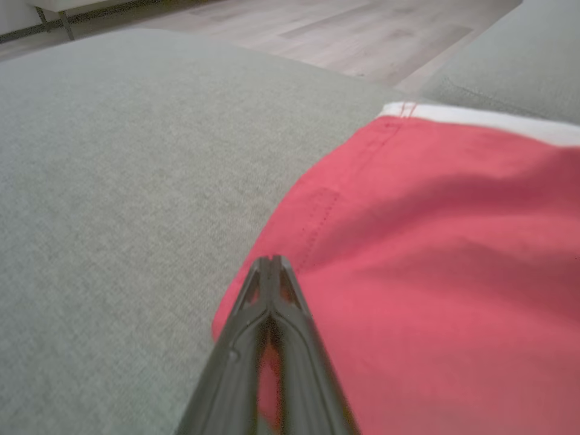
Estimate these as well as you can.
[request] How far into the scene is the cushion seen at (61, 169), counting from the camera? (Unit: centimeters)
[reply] 18.0 centimeters
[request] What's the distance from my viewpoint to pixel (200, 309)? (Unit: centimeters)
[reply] 11.4 centimeters
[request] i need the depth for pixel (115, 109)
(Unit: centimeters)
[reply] 23.6 centimeters
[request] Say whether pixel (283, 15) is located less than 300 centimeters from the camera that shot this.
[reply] yes
